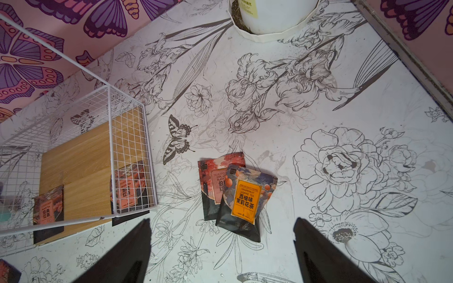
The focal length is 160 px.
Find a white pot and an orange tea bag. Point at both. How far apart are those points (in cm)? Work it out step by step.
White pot: pixel (272, 17), depth ~ 24.9 cm
Orange tea bag: pixel (245, 198), depth ~ 23.1 cm
Gap across the image ~ 26.0 cm
Depth gap = 24.9 - 23.1 = 1.8 cm
Straight-line distance = sqrt(gap across the image**2 + depth gap**2) = sqrt(26.0**2 + 1.8**2) = 26.1 cm
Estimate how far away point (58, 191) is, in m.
0.340
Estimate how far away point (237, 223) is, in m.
0.225
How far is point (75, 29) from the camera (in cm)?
38.2
